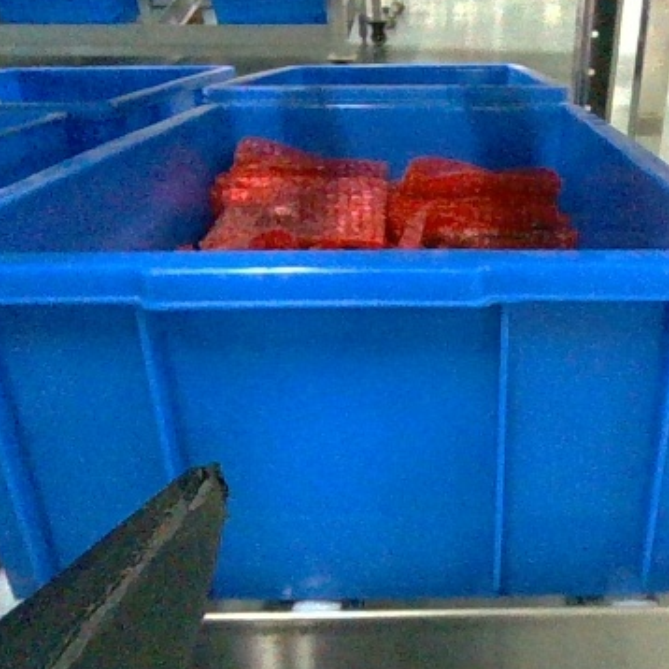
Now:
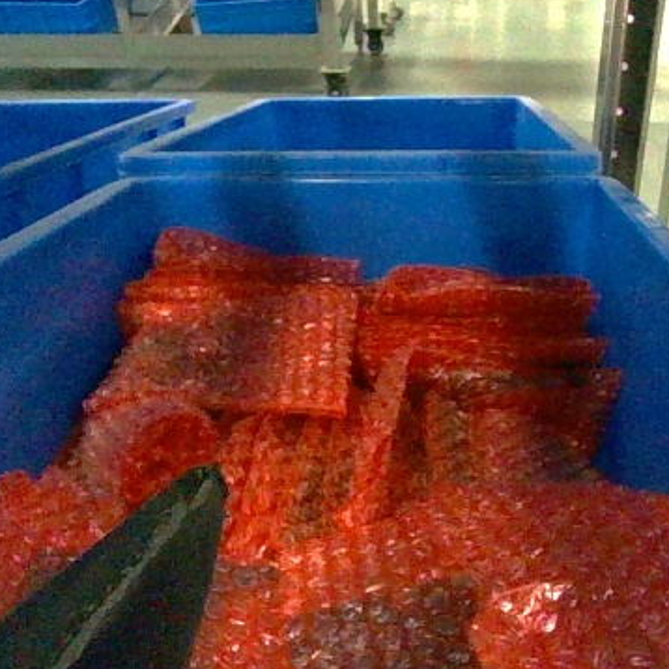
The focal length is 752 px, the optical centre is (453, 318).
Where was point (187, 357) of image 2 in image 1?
[267, 217]
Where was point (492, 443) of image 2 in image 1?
hidden
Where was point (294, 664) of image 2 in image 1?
hidden
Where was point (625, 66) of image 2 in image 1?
[595, 32]
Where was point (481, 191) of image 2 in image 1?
[478, 115]
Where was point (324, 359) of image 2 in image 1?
[366, 214]
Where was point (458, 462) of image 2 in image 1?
hidden
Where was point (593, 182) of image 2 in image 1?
[561, 107]
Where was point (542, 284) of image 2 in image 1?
[522, 174]
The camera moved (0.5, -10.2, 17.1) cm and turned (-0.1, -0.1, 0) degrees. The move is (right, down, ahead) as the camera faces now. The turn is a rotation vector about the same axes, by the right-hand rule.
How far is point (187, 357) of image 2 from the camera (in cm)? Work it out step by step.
Match in image 1: (267, 217)
Lens distortion: small
With the camera's turn undone = (267, 217) rotated by (0.1, 0.1, 0) degrees = (268, 216)
Shift in y = 216 - 357 = -141 px
Pixels from centre = 216 - 318 = -102 px
Depth = (focal length * move down - pixels from centre * move ahead) / shift = (752 * (-10.2) - (-102) * 17.1) / (-141) = (-7670.4 - (-1744.2)) / (-141) = -5926.2 / (-141) = 42.0 cm
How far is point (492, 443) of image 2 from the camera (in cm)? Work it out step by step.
Match in image 1: hidden, so can't triangulate
Depth by eye ~ 38.7 cm
